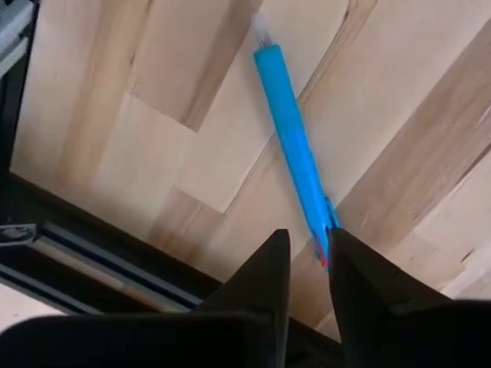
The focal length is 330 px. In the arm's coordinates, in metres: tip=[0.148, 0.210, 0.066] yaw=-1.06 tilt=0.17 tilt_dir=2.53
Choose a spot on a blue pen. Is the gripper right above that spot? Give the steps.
Blue pen: at (289, 143)
Where the gripper would land: (318, 165)
Error right in the picture: about -0.014 m
Error up in the picture: about 0.012 m
Picture right, in the arm's axes = (cos(yaw), sin(yaw)) = (cos(-1.06), sin(-1.06)) = (0.489, -0.872)
Picture up, in the arm's axes = (-sin(yaw), cos(yaw)) = (0.872, 0.489)
Move = error right * picture right + error up * picture up = -0.014 * (0.489, -0.872) + 0.012 * (0.872, 0.489) = (0.004, 0.018) m
Target = tip + move = (0.148, 0.210) + (0.004, 0.018) = (0.152, 0.228) m
Distance to move = sqrt(0.004^2 + 0.018^2) = 0.018 m
Lined up (within 0.02 m)? 0.018 < 0.02, so yes
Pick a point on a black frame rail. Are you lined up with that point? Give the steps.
Black frame rail: at (95, 260)
Where the gripper would land: (318, 165)
Error right in the picture: about -0.132 m
Error up in the picture: about -0.065 m
Picture right, in the arm's axes = (cos(yaw), sin(yaw)) = (cos(-1.06), sin(-1.06)) = (0.489, -0.872)
Picture up, in the arm's axes = (-sin(yaw), cos(yaw)) = (0.872, 0.489)
Move = error right * picture right + error up * picture up = -0.132 * (0.489, -0.872) + (-0.065) * (0.872, 0.489) = (-0.121, 0.083) m
Target = tip + move = (0.148, 0.210) + (-0.121, 0.083) = (0.027, 0.293) m
Distance to move = sqrt((-0.121)^2 + 0.083^2) = 0.147 m
Lined up (within 0.02 m)? 0.147 >= 0.02, so no
